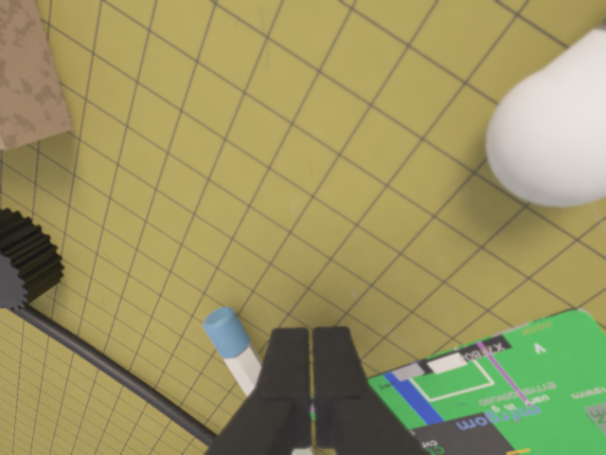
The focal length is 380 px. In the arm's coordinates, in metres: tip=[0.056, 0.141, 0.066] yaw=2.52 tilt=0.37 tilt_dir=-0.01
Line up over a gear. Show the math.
Gear: at (26, 261)
Going straight down, the gripper lands at: (318, 331)
Error right in the image ≈ -0.089 m
Error up in the image ≈ 0.015 m
Image right, in the arm's axes = (cos(yaw), sin(yaw)) = (cos(2.52), sin(2.52)) = (-0.813, 0.582)
Image up, in the arm's axes = (-sin(yaw), cos(yaw)) = (-0.582, -0.813)
Move = error right × image right + error up × image up = -0.089 × (-0.813, 0.582) + 0.015 × (-0.582, -0.813) = (0.064, -0.064) m
New position = tip + move = (0.056, 0.141) + (0.064, -0.064) = (0.120, 0.077) m
Length of the move = √(0.064² + (-0.064)²) = 0.091 m
Lined up before the move (within 0.02 m)? 0.091 ≥ 0.02, so no
